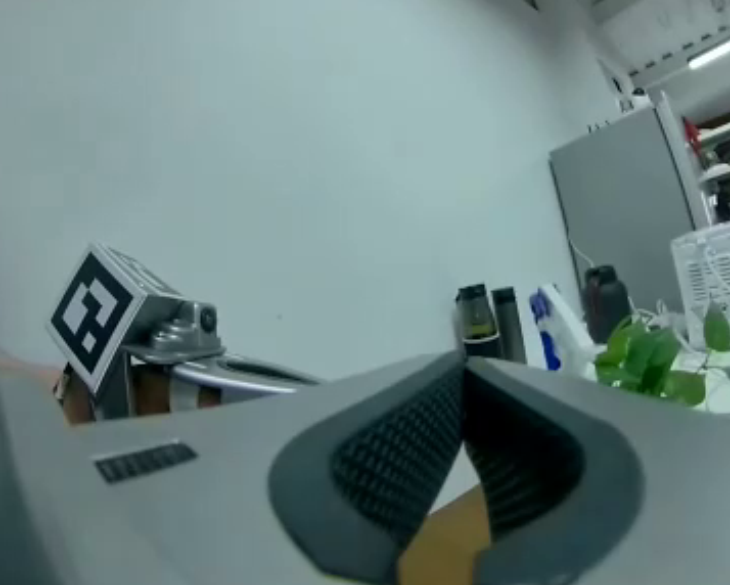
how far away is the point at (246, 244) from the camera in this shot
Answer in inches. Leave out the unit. 24
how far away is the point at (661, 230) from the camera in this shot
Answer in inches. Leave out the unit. 27
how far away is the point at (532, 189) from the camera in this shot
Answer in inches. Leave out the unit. 39
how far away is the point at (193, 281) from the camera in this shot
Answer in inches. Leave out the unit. 23
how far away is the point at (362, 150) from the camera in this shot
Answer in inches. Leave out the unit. 28
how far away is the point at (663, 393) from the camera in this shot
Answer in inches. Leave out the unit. 10
